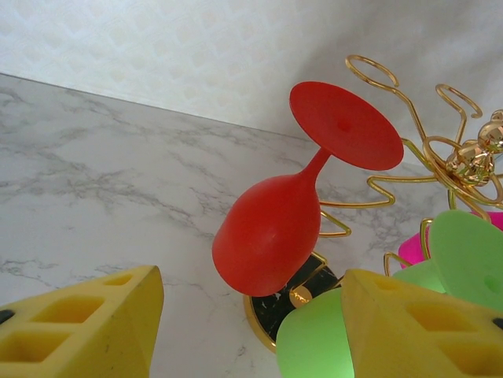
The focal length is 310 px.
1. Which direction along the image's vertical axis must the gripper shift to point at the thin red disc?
up
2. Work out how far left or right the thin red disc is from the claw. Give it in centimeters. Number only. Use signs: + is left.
-5.5
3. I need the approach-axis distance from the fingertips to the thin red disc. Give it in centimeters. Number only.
11.2
